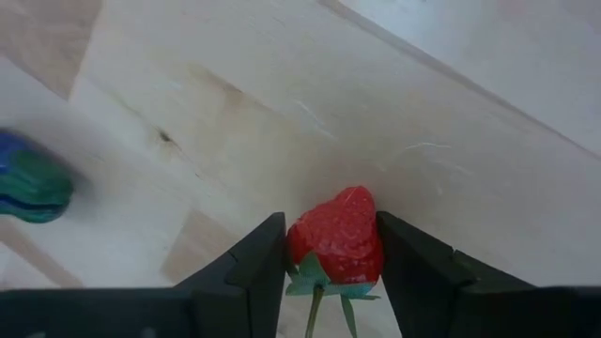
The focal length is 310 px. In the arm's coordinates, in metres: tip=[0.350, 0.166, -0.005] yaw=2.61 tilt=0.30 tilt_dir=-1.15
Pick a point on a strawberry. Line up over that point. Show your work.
Strawberry: at (336, 237)
Where the gripper would land: (330, 222)
Error right in the picture ≈ 0.005 m
Error up in the picture ≈ 0.003 m
Picture right, in the arm's axes = (cos(yaw), sin(yaw)) = (cos(2.61), sin(2.61)) = (-0.862, 0.507)
Picture up, in the arm's axes = (-sin(yaw), cos(yaw)) = (-0.507, -0.862)
Move = error right * picture right + error up * picture up = 0.005 * (-0.862, 0.507) + 0.003 * (-0.507, -0.862) = (-0.006, 0.000) m
Goal = tip + move = (0.350, 0.166) + (-0.006, 0.000) = (0.344, 0.166) m
Length of the move = sqrt((-0.006)^2 + 0.000^2) = 0.006 m
Lined up already (within 0.02 m)? 0.006 < 0.02, so yes
